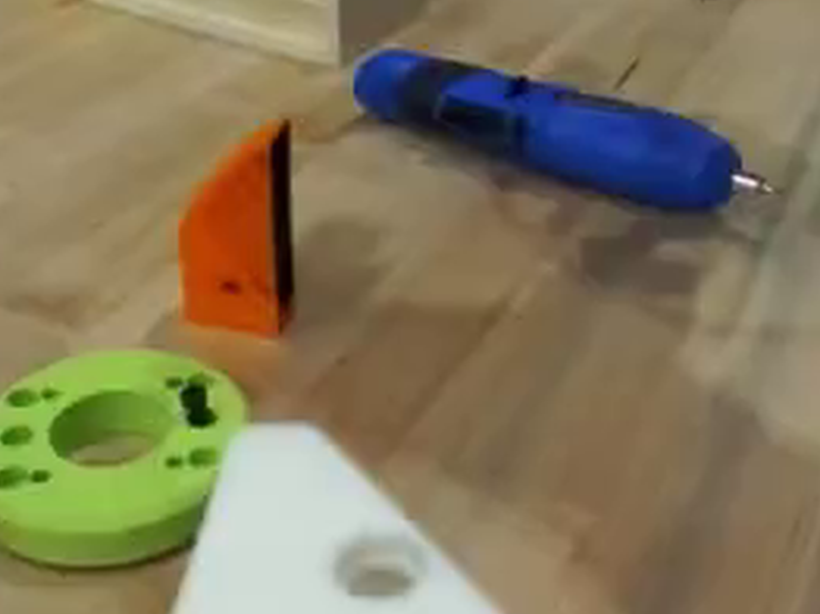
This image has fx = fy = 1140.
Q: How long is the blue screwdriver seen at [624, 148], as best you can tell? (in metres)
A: 0.219
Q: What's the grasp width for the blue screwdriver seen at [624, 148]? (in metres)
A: 0.041
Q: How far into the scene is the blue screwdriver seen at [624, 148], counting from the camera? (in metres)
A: 0.540
